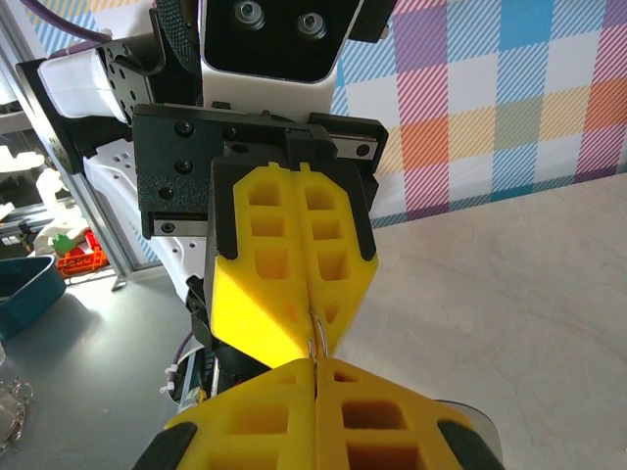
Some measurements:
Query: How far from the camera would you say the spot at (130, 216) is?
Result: 16.9 inches
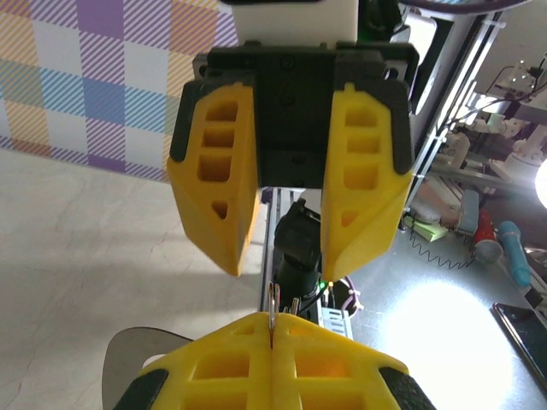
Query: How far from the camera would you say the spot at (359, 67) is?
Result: 4.9 inches
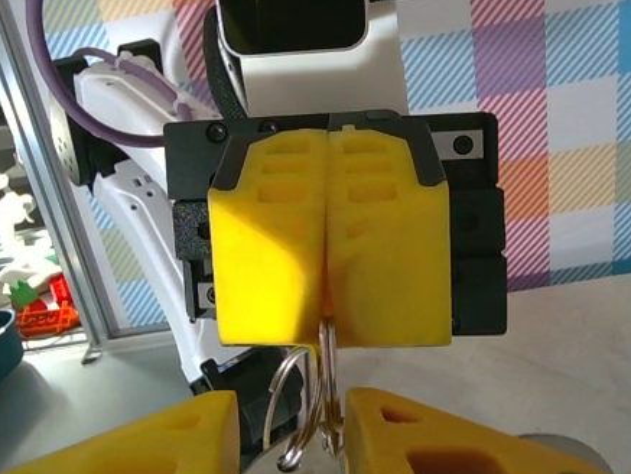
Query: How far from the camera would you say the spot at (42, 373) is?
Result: 29.9 inches
